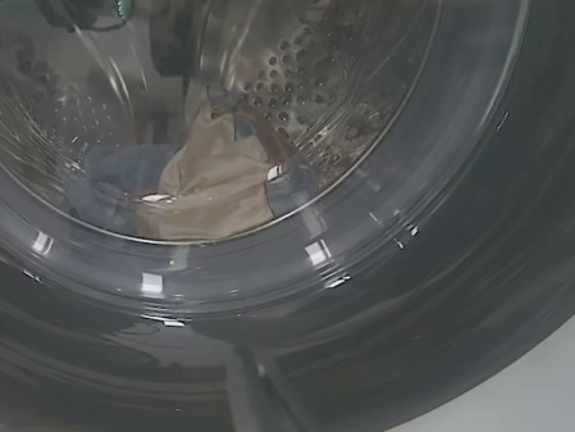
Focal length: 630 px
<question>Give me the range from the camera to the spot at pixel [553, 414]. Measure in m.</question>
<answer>0.455 m</answer>
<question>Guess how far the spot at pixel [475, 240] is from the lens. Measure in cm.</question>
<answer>36.2 cm</answer>
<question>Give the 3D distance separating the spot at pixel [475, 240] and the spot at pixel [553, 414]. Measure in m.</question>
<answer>0.172 m</answer>
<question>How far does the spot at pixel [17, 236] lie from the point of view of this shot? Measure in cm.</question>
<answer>33.4 cm</answer>
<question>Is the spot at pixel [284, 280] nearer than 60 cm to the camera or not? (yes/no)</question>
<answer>yes</answer>
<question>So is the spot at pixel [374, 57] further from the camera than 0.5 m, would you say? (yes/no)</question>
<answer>no</answer>
